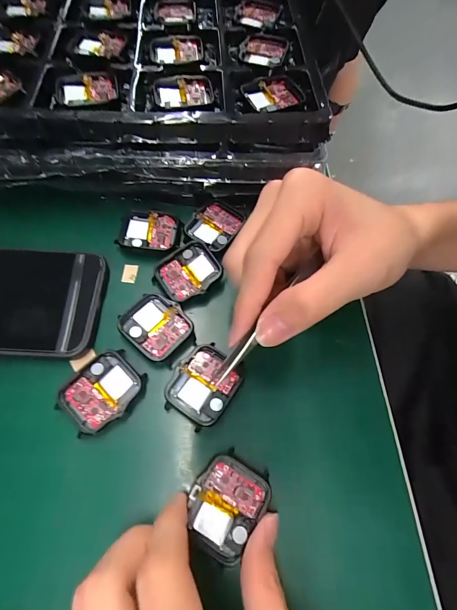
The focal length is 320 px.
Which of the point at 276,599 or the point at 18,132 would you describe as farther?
the point at 18,132

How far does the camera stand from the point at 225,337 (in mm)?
268

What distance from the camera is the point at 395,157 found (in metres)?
1.335

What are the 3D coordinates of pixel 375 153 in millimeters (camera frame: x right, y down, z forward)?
(587, -604, 1278)

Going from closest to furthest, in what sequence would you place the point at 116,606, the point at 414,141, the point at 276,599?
the point at 116,606
the point at 276,599
the point at 414,141

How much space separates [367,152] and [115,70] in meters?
1.269

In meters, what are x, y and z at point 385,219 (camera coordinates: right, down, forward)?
(0.090, -0.049, 0.184)

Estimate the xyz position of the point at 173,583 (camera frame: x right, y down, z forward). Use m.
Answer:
(-0.020, 0.100, 0.115)

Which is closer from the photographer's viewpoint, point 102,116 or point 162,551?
point 162,551

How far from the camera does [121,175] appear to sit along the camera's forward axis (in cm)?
22.8

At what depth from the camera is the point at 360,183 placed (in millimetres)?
1401

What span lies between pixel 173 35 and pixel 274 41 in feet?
0.278

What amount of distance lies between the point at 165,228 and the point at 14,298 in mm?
114

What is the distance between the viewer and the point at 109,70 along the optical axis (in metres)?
0.239

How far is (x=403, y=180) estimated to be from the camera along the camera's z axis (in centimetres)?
144.3

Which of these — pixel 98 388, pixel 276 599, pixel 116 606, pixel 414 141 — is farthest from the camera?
pixel 414 141

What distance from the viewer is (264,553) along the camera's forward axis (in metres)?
0.151

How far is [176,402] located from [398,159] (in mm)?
1534

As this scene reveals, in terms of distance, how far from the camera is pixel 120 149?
0.714 feet

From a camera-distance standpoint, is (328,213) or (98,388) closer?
(328,213)

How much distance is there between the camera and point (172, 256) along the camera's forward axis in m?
0.233

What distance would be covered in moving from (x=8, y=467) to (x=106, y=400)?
0.073 meters

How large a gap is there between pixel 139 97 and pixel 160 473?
10.82 inches
